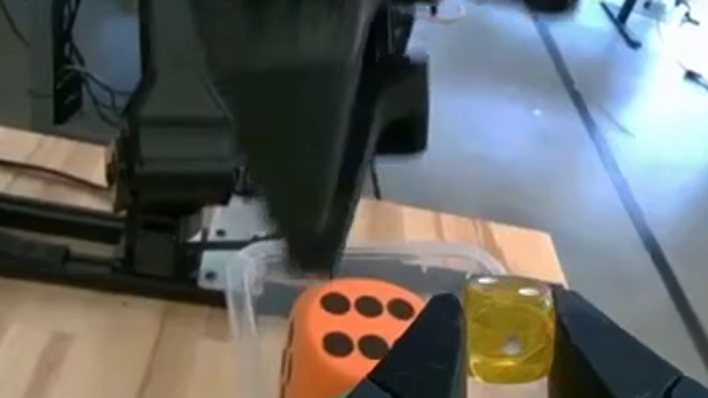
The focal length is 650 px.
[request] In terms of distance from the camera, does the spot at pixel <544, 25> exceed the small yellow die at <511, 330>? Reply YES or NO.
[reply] YES
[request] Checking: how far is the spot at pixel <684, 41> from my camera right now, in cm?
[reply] Looks like 439.7 cm.
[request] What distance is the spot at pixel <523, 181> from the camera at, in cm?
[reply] Roughly 247.2 cm from the viewpoint.
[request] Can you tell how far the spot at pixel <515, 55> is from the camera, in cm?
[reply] Approximately 348.9 cm.
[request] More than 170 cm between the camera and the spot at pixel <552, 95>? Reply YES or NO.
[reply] YES
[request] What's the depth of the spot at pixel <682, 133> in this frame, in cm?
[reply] 322.5 cm.
